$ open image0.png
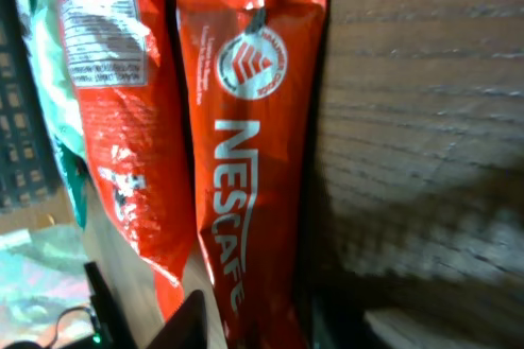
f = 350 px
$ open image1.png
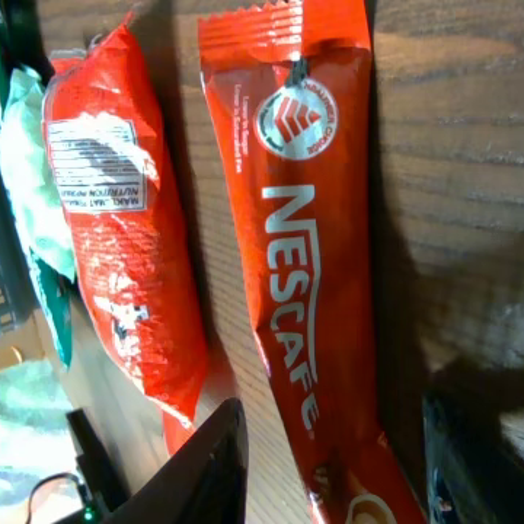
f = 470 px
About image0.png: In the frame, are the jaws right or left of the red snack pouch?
Right.
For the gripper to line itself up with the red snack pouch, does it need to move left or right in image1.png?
Left.
